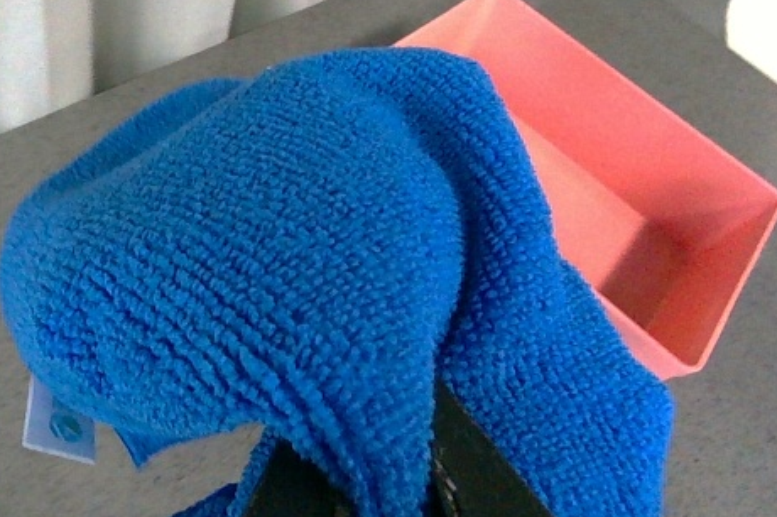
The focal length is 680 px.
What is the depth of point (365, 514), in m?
0.069
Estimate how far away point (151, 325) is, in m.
0.083
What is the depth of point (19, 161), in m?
0.535
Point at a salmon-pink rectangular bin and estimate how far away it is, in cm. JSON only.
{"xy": [664, 222], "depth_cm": 65.3}
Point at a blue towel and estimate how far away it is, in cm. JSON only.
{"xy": [308, 240], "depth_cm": 8.5}
